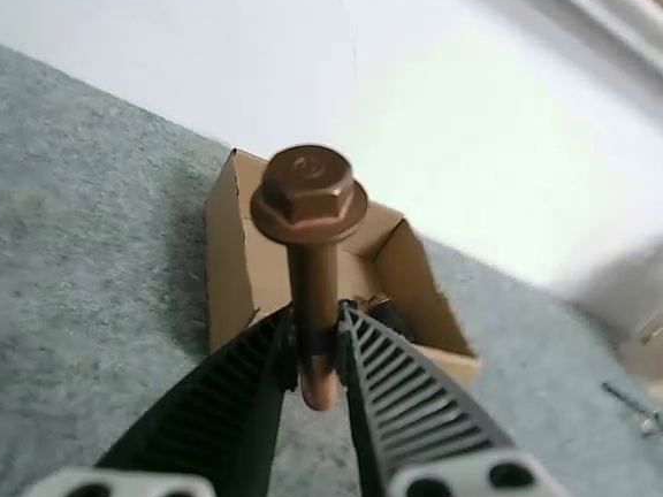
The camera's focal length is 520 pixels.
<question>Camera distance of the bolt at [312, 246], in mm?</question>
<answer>95mm or so.</answer>
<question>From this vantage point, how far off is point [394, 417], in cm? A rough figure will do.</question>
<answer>Around 9cm.</answer>
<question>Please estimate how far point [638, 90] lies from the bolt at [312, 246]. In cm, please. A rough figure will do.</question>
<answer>They're about 48cm apart.</answer>
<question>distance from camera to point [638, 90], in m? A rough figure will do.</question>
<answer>I'd say 0.46m.</answer>
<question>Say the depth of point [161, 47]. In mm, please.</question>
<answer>Depth: 402mm.</answer>
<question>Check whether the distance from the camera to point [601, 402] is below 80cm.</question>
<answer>Yes</answer>
